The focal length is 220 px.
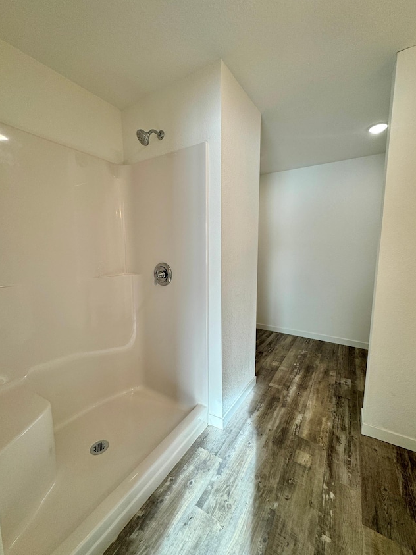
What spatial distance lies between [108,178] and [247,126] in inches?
42.9

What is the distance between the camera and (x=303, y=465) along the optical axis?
49.9 inches

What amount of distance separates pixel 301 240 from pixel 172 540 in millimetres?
2961

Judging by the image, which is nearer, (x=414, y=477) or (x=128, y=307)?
(x=414, y=477)

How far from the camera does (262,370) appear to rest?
2.28 m

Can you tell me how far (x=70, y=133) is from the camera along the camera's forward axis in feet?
4.90

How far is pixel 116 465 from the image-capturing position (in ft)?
4.08

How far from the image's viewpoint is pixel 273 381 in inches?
82.2

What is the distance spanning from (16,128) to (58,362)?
1.38 m

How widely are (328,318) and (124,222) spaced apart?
2696mm

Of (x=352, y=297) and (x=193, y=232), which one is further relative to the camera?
(x=352, y=297)

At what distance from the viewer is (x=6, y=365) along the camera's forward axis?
124 cm

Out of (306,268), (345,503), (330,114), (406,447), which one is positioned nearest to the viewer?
(345,503)

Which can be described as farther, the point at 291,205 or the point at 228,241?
the point at 291,205

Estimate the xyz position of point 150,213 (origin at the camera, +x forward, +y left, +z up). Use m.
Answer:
(1.67, 0.43, 0.47)

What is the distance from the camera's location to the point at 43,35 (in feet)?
3.72

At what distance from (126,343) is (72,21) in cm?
192

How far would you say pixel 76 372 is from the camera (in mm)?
1557

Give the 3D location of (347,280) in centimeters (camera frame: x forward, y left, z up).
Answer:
(276, -172, -4)

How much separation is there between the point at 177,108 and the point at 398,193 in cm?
144

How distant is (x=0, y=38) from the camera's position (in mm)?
1146

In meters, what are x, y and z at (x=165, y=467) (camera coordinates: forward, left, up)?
(1.19, 0.22, -1.00)

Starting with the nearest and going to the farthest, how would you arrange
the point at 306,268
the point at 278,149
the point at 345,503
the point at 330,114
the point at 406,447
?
the point at 345,503
the point at 406,447
the point at 330,114
the point at 278,149
the point at 306,268
